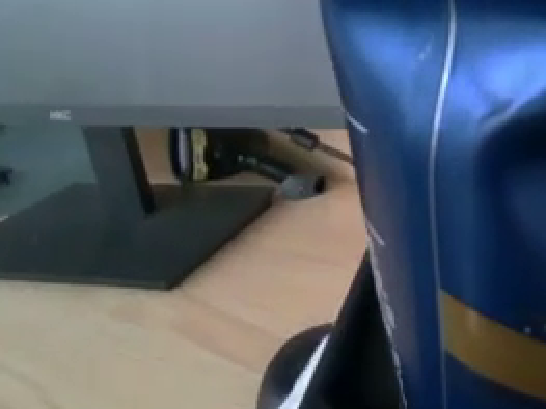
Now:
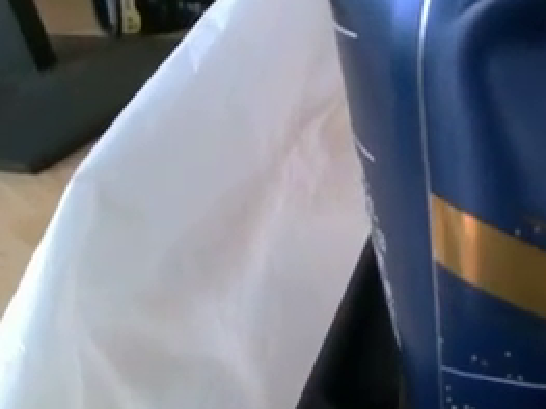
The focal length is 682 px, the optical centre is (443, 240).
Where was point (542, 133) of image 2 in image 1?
moved
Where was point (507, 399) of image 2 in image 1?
on the gripper
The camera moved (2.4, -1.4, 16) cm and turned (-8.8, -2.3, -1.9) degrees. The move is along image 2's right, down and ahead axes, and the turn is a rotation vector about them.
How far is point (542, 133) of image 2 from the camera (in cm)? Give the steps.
In image 1: it moved, so can't triangulate
Depth ~ 5.0 cm
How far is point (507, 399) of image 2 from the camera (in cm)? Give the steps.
In image 1: it moves with the camera, so can't triangulate
Depth ~ 6.3 cm
